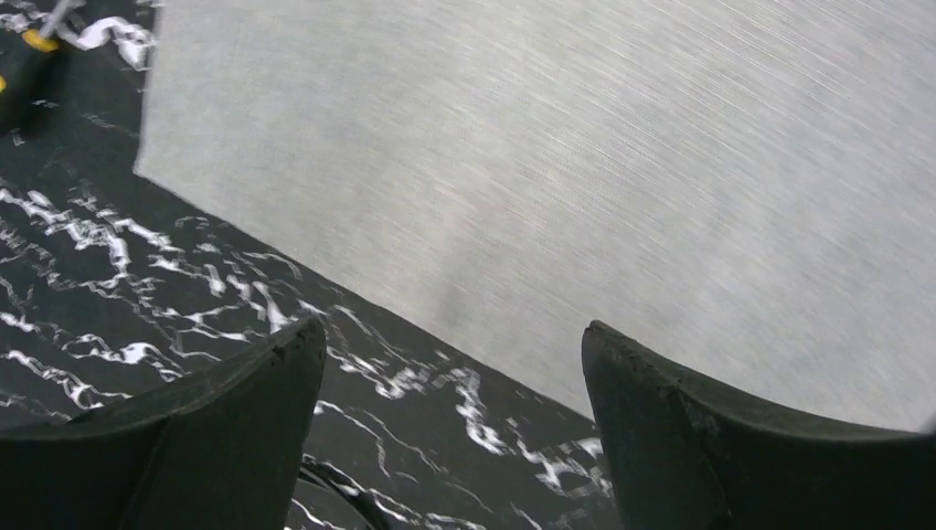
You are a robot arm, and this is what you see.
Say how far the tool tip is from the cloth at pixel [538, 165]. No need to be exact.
141 millimetres
